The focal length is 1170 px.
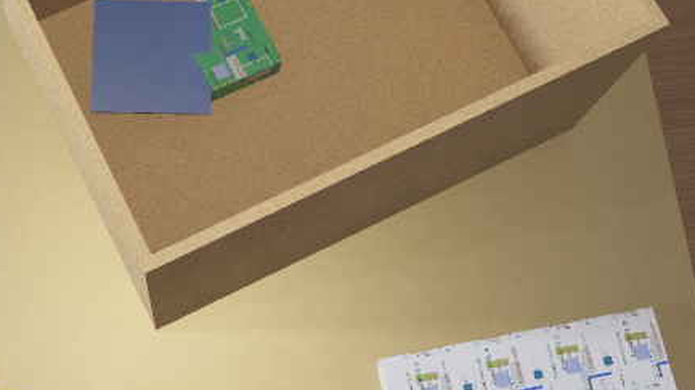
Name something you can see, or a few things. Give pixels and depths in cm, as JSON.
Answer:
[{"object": "tile", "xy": [150, 56], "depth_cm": 97.5}, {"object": "box", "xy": [236, 44], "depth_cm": 99.1}]

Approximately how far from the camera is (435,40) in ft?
3.43

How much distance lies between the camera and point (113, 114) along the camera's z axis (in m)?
0.99

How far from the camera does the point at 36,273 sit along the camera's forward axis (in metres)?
0.95

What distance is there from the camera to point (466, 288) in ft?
3.25

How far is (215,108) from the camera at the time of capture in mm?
1004
